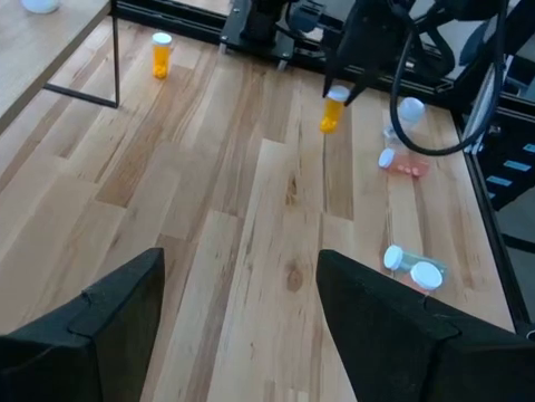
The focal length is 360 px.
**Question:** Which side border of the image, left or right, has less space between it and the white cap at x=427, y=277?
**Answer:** Right.

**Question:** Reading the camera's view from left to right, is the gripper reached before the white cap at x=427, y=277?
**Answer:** Yes.

